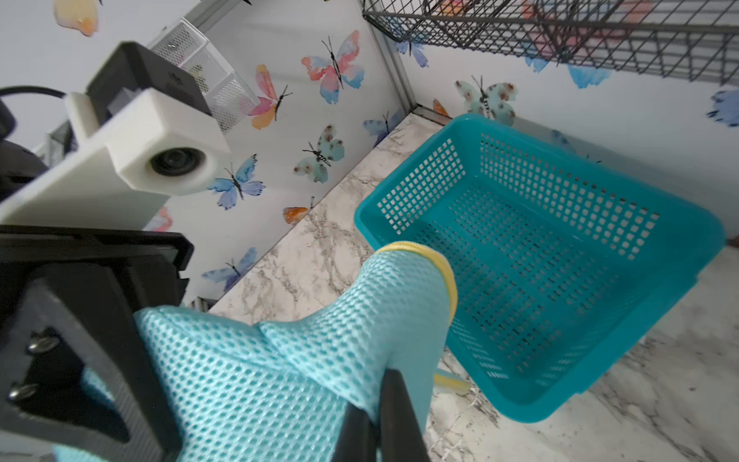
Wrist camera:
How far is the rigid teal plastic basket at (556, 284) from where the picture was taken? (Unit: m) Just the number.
0.379
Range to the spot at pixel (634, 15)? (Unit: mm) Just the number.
274
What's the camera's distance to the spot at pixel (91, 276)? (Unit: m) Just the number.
0.108
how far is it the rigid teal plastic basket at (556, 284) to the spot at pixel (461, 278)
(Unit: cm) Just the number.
12.3
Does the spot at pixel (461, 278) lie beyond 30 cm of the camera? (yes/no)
Yes
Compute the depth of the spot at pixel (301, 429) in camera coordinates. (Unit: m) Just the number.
0.086
